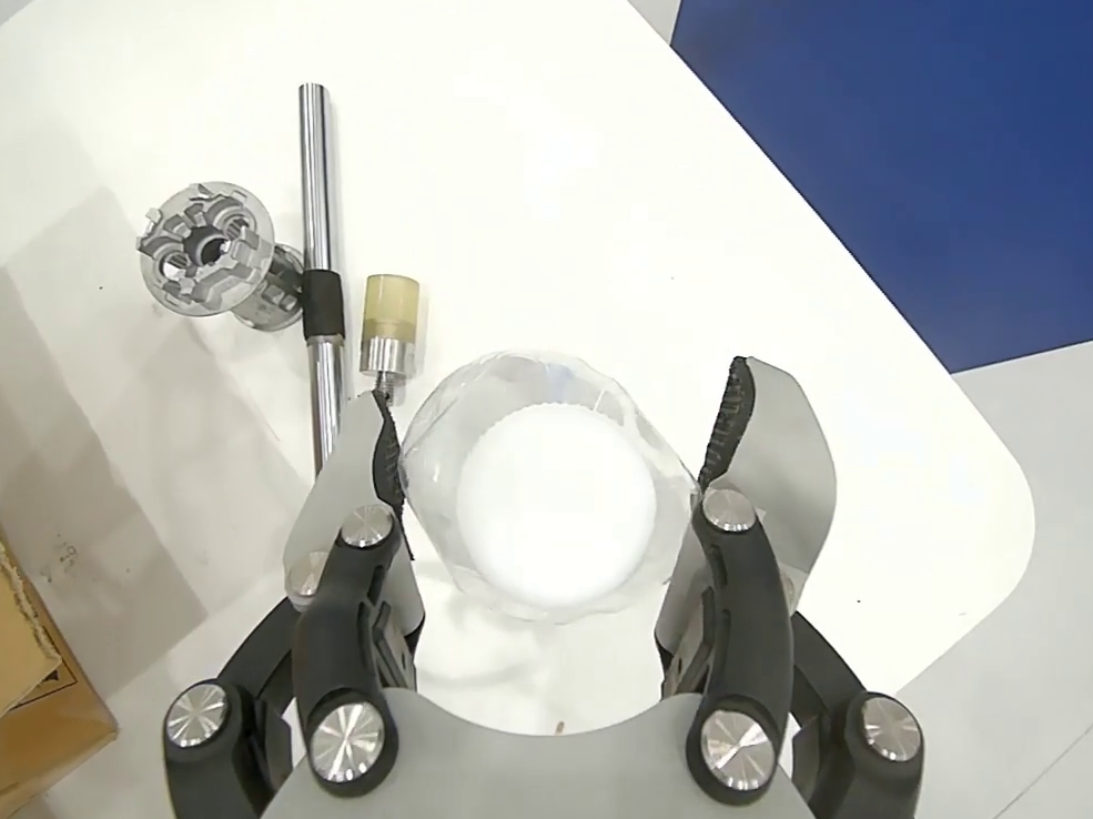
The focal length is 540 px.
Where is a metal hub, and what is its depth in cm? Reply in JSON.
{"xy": [212, 256], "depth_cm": 22.0}
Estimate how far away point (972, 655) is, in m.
0.76
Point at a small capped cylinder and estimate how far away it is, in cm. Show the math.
Position in the image: (392, 327)
Opposite edges: (360, 336), (417, 340)
Size in pixels = √((417 - 360)² + (340 - 336)²) = 57 px
Actual size ≈ 2.5 cm
Distance = focal length · actual size / size in pixels = 540 · 2.5 / 57 = 23.7 cm
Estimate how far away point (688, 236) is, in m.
0.27
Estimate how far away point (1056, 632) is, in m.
0.76
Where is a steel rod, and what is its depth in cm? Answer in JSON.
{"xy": [320, 256], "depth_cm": 25.8}
